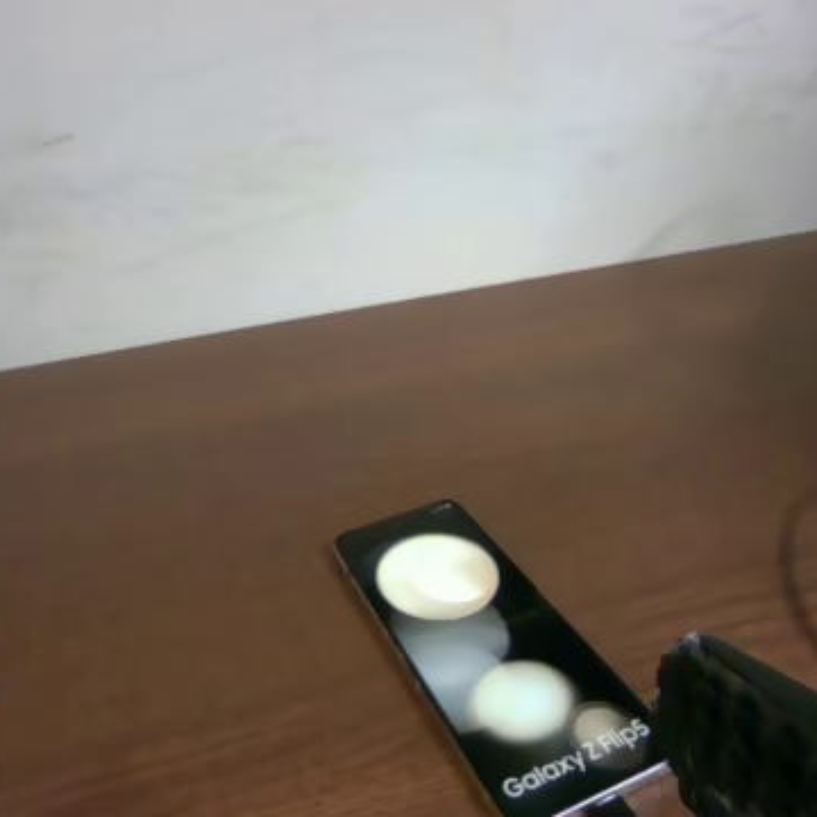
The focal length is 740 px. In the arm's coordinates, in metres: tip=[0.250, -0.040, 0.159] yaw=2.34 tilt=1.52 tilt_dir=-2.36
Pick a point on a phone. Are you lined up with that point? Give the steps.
Phone: pixel (548, 722)
Where the gripper would land if it went straight down: below the image
Error right in the image ≈ 0.062 m
Error up in the image ≈ 0.114 m
Image right, in the arm's axes = (cos(yaw), sin(yaw)) = (cos(2.34), sin(2.34)) = (-0.696, 0.718)
Image up, in the arm's axes = (-sin(yaw), cos(yaw)) = (-0.718, -0.696)
Move = error right × image right + error up × image up = 0.062 × (-0.696, 0.718) + 0.114 × (-0.718, -0.696) = (-0.125, -0.035) m
New position = tip + move = (0.250, -0.040) + (-0.125, -0.035) = (0.125, -0.075) m
Distance to move = √((-0.125)² + (-0.035)²) = 0.130 m
Lined up (within 0.02 m)? 0.130 ≥ 0.02, so no
